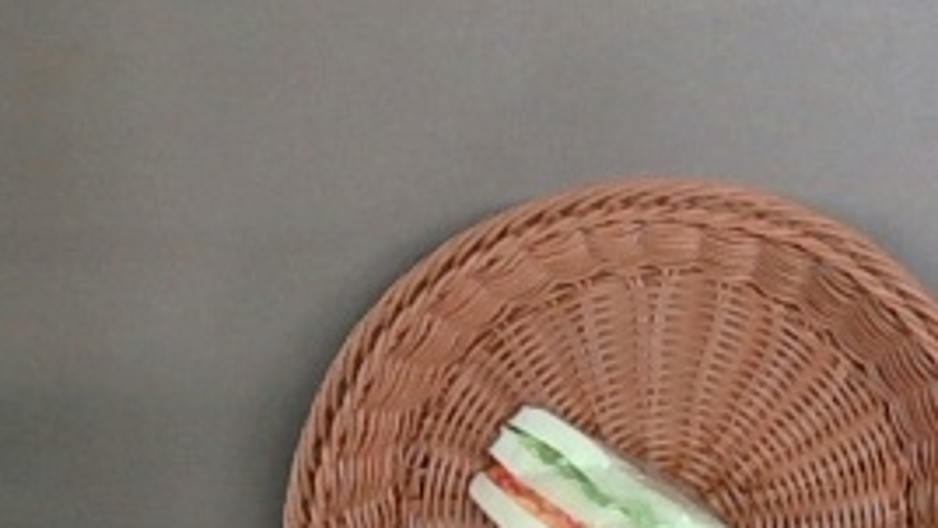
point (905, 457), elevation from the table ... 1.6 cm.
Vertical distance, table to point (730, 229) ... 4.9 cm.
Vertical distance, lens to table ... 57.4 cm.
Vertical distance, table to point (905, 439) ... 1.8 cm.
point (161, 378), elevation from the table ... 0.0 cm.
